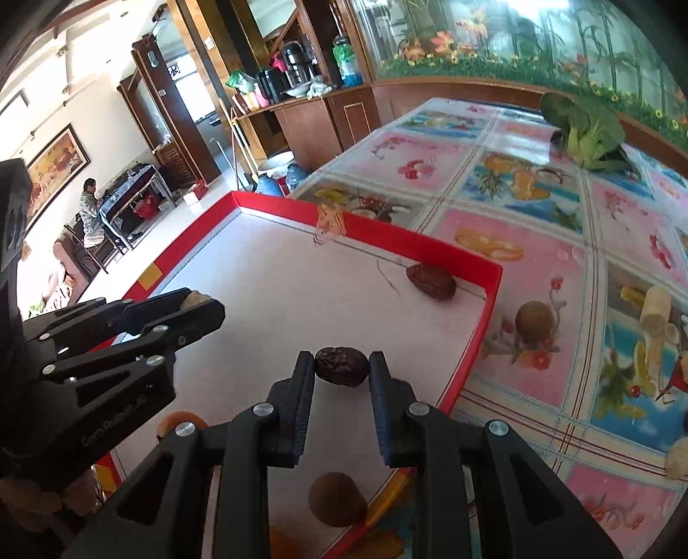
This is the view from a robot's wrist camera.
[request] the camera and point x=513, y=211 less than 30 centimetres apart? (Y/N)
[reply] Y
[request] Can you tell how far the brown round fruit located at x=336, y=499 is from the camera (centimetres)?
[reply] 8.0 centimetres
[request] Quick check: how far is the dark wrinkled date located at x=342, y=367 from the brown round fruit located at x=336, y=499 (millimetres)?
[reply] 59 millimetres
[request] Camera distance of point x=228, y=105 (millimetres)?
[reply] 1459 millimetres
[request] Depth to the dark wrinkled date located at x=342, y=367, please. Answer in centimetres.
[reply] 11.5 centimetres
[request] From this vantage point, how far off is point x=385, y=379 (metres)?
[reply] 0.097 metres
